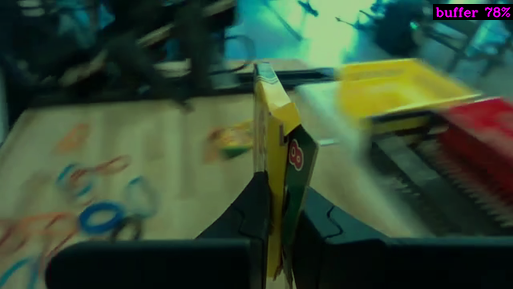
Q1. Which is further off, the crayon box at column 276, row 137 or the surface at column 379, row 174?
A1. the surface at column 379, row 174

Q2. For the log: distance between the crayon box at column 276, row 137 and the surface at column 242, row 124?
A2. 0.465 m

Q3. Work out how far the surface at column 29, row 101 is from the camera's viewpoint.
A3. 0.512 m

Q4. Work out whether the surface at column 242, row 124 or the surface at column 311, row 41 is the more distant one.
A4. the surface at column 311, row 41

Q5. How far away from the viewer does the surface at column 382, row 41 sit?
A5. 3.197 m

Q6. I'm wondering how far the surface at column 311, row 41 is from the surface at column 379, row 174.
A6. 3.199 m

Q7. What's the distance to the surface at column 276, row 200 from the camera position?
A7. 0.083 m

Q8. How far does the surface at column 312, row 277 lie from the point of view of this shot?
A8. 0.068 m

